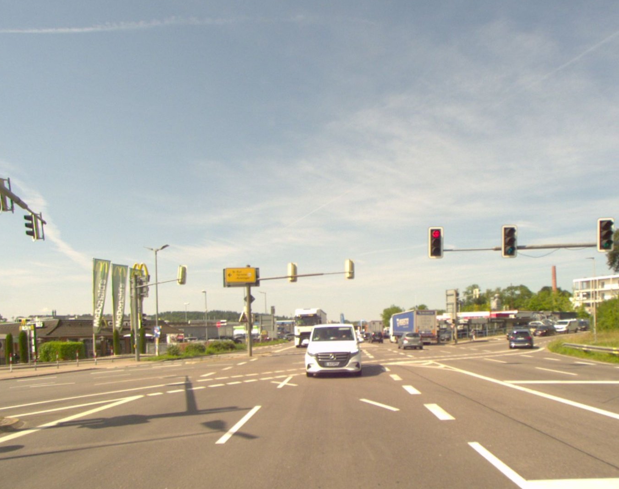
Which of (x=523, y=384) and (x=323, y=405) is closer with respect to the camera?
(x=323, y=405)

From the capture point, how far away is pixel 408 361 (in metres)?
21.2

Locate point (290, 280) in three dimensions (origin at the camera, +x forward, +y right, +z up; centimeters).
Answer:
(2896, -122, -254)

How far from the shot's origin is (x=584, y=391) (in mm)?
10370

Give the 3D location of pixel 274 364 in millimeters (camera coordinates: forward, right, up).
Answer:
(21420, -1830, -6305)

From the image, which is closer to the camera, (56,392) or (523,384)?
(523,384)

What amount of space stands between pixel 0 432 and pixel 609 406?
12078 millimetres

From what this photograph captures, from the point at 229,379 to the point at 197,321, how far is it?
6109 centimetres

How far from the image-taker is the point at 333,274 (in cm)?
2835

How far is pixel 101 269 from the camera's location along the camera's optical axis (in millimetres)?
39555

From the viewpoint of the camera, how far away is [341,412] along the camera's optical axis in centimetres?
812

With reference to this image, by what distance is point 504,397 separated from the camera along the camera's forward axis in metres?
9.24

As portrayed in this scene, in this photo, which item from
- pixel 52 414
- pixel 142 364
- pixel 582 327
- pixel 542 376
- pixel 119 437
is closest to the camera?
pixel 119 437

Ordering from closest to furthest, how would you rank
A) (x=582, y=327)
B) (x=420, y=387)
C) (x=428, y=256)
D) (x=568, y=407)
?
1. (x=568, y=407)
2. (x=420, y=387)
3. (x=428, y=256)
4. (x=582, y=327)

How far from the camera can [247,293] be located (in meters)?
53.1

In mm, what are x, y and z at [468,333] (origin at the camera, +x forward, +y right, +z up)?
(61407, 24518, -13448)

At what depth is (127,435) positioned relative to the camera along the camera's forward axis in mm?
6995

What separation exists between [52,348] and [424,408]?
3863cm

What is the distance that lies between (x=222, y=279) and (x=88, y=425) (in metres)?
20.8

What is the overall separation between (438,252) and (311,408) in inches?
451

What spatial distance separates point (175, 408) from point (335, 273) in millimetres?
19603

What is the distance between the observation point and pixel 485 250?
1788 centimetres

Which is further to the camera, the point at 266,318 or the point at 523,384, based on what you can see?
the point at 266,318
